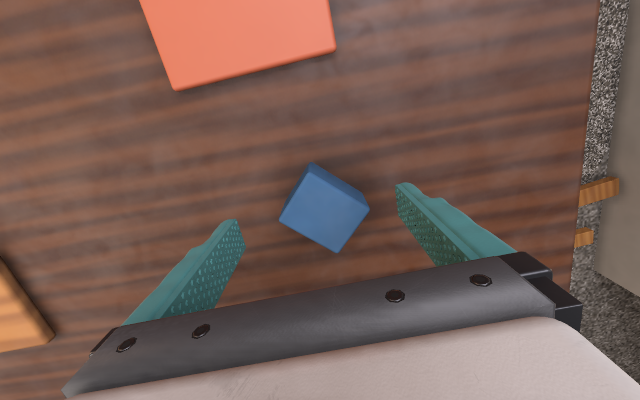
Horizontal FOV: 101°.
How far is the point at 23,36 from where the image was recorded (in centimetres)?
21.2

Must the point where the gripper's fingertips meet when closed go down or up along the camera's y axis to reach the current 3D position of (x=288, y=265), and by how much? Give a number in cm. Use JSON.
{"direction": "down", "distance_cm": 5.8}

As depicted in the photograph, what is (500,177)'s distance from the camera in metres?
0.251

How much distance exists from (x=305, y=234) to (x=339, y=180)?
2.32 inches

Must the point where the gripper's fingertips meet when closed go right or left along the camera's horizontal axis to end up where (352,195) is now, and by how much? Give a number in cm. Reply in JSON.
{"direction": "right", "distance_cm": 2.8}

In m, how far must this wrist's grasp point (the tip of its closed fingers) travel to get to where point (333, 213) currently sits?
0.032

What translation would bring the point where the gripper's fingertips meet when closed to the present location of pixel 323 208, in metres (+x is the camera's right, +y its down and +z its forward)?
(0.005, -0.005, 0.027)

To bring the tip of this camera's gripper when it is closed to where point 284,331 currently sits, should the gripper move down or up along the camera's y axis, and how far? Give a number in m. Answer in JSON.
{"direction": "down", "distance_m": 0.019}

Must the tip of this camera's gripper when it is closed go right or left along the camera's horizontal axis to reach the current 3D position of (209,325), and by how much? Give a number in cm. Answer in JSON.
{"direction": "left", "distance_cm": 2.7}

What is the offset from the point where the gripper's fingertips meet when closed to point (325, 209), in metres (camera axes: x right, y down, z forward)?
(0.006, -0.004, 0.028)

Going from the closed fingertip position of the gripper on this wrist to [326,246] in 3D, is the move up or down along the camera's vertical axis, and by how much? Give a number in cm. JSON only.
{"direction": "down", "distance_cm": 2.7}

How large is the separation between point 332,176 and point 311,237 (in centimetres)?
5.8

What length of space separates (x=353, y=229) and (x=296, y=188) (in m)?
0.058

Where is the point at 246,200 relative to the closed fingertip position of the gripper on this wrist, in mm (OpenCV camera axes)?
(-70, -12, 73)

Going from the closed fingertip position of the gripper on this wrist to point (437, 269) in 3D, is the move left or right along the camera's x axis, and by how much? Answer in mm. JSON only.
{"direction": "right", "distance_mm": 33}

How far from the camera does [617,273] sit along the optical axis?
1087 millimetres

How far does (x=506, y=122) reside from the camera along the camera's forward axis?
0.768 ft

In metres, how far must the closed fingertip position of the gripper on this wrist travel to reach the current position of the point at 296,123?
0.096

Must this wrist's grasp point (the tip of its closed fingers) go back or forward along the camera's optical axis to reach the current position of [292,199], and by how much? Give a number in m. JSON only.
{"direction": "forward", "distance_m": 0.026}

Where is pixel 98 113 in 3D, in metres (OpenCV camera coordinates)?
(-0.194, -0.076, 0.232)
